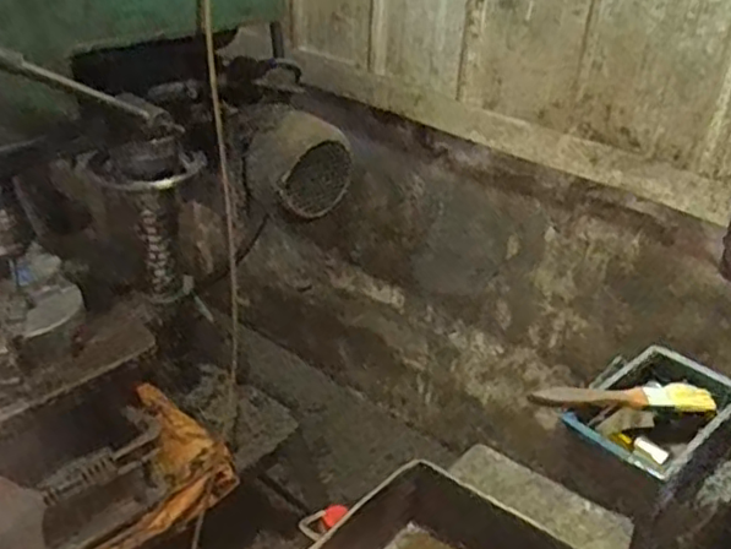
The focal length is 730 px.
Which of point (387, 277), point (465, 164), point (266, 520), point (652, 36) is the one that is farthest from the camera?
point (387, 277)

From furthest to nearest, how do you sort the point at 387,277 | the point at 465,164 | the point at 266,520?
the point at 387,277, the point at 266,520, the point at 465,164

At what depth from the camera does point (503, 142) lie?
1.45 meters

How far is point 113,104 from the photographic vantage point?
3.152ft

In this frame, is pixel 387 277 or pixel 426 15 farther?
pixel 387 277

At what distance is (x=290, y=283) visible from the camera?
2.15 metres

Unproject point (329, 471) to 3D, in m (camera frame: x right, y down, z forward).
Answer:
(-0.096, 0.539, 2.005)

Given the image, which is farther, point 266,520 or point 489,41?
point 266,520

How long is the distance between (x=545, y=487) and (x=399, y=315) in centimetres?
89.3

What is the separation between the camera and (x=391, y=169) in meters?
1.72

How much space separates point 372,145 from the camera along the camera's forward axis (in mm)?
1690

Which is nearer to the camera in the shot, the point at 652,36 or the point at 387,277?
the point at 652,36

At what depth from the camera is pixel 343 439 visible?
2.02 m

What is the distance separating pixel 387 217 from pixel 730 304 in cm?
83.1

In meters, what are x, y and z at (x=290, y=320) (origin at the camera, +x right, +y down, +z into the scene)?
(-0.223, 0.138, 2.207)

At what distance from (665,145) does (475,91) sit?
401mm

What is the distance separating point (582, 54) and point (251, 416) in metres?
0.96

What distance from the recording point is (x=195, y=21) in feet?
3.55

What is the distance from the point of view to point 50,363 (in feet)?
3.65

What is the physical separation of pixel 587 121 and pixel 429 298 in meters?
0.67

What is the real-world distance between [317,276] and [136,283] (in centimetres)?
87.1

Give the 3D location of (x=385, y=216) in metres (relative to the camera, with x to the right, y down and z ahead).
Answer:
(0.050, -0.146, 1.824)

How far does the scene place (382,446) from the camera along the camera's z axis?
6.690 feet
